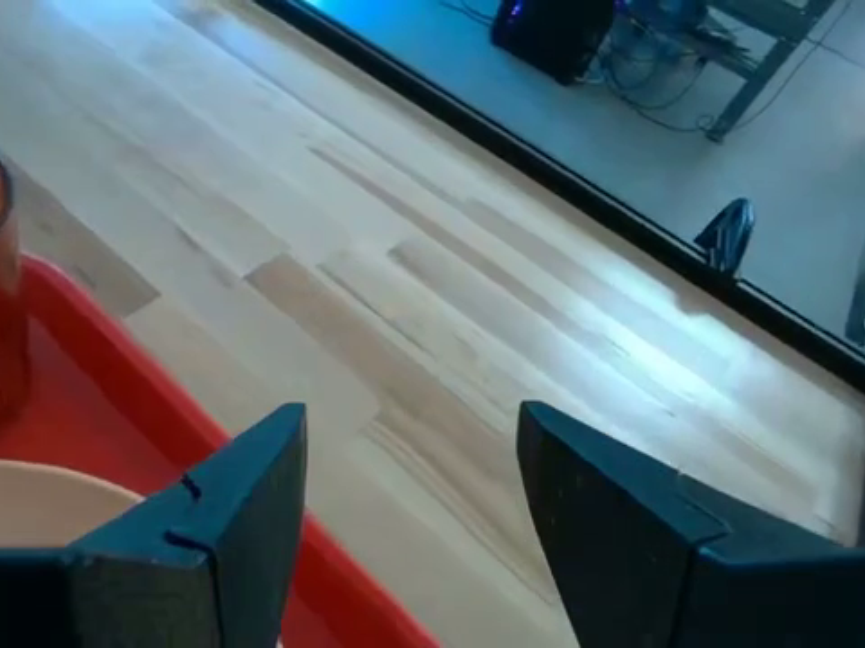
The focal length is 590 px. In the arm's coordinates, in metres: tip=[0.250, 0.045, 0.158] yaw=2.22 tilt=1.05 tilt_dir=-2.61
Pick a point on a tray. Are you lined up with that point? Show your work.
Tray: at (110, 422)
Spot straight below the gripper: (301, 632)
Error right in the image ≈ -0.099 m
Error up in the image ≈ 0.088 m
Image right, in the arm's axes = (cos(yaw), sin(yaw)) = (cos(2.22), sin(2.22)) = (-0.605, 0.797)
Image up, in the arm's axes = (-sin(yaw), cos(yaw)) = (-0.797, -0.605)
Move = error right · image right + error up · image up = -0.099 · (-0.605, 0.797) + 0.088 · (-0.797, -0.605) = (-0.010, -0.132) m
Goal = tip + move = (0.250, 0.045) + (-0.010, -0.132) = (0.240, -0.087) m
Length of the move = √((-0.010)² + (-0.132)²) = 0.132 m
Lined up (within 0.02 m)? 0.132 ≥ 0.02, so no
